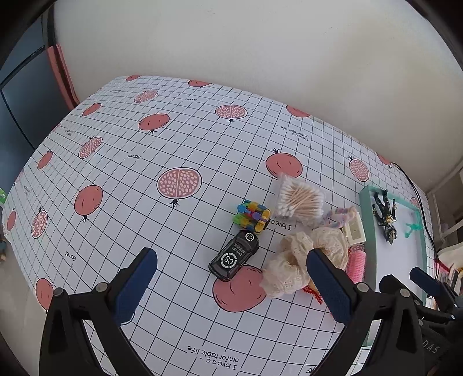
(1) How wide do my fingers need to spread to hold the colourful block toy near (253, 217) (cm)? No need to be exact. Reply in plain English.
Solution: roughly 4 cm
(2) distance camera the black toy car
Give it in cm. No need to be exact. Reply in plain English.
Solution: Its depth is about 21 cm.
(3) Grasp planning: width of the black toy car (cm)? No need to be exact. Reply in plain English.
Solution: Close to 3 cm.
